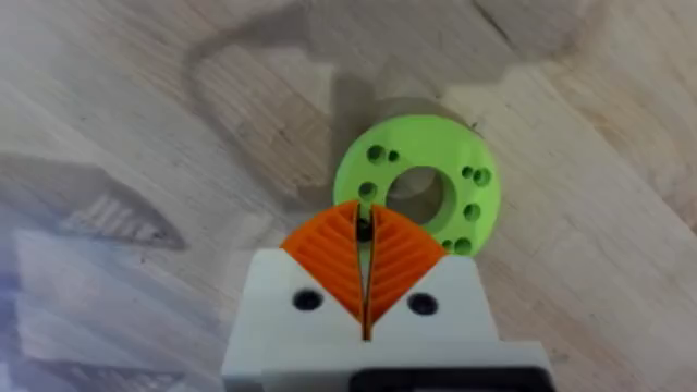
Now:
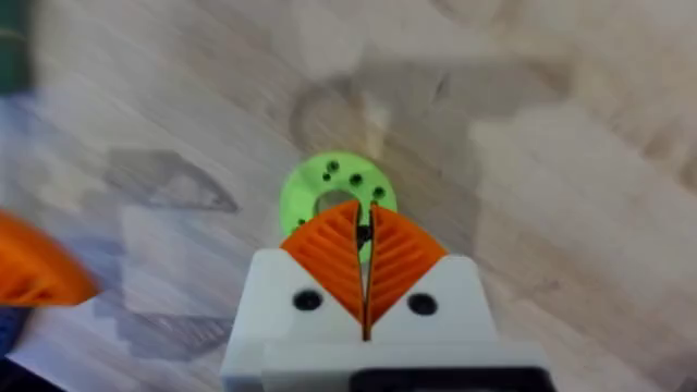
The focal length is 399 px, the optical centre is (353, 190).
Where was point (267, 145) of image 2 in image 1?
[232, 170]
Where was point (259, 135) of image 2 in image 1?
[222, 157]
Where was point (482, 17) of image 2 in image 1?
[549, 38]
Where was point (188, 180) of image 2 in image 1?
[117, 204]
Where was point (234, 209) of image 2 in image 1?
[180, 246]
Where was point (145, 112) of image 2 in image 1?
[52, 107]
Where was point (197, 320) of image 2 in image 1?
[124, 372]
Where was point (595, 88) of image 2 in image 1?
[663, 146]
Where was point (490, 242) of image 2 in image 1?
[500, 308]
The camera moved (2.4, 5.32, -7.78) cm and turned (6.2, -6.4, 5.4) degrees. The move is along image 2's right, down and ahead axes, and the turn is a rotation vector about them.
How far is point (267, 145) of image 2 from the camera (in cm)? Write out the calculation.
In image 1: (232, 170)
Lens distortion: small
Corrected for the turn = (232, 170) rotated by (-6.2, 6.4, -5.4) degrees = (280, 222)
Disparity in y = 222 - 145 = 77 px
Pixels from centre = 222 - 190 = 32 px
Depth = (focal length × move down - pixels from centre × move ahead) / disparity = (399 × 5.32 - 32 × (-7.78)) / 77 = (2122.68 - (-248.96)) / 77 = 2371.64 / 77 = 30.8 cm
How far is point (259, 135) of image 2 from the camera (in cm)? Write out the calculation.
In image 1: (222, 157)
Lens distortion: small
Corrected for the turn = (222, 157) rotated by (-6.2, 6.4, -5.4) degrees = (270, 211)
Disparity in y = 211 - 135 = 76 px
Pixels from centre = 211 - 190 = 21 px
Depth = (focal length × move down - pixels from centre × move ahead) / disparity = (399 × 5.32 - 21 × (-7.78)) / 76 = (2122.68 - (-163.38)) / 76 = 2286.06 / 76 = 30.1 cm
